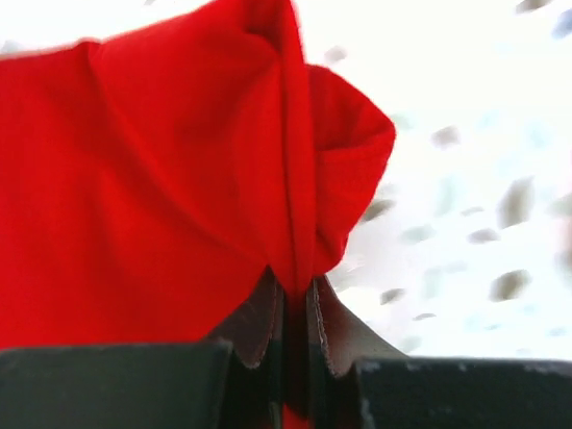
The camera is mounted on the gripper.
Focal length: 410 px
Check whether the surface at (175, 301) lies at a greater depth than the surface at (351, 284).
Options: No | Yes
=> No
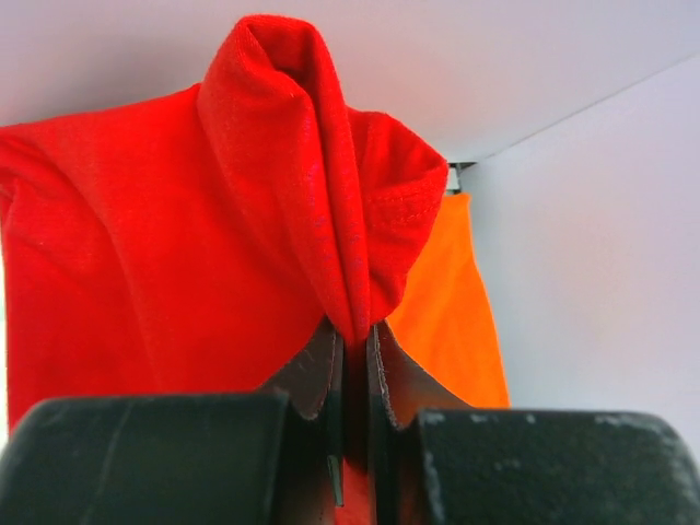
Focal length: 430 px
Check whether the surface at (358, 199) lies at a greater depth than the surface at (7, 176).
Options: Yes | No
=> No
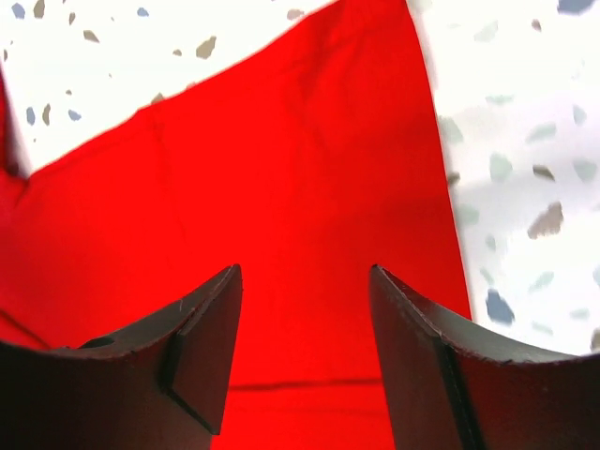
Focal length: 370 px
Check whether the surface at (567, 63) lies at a greater depth than the surface at (22, 325).
Options: No | Yes
=> No
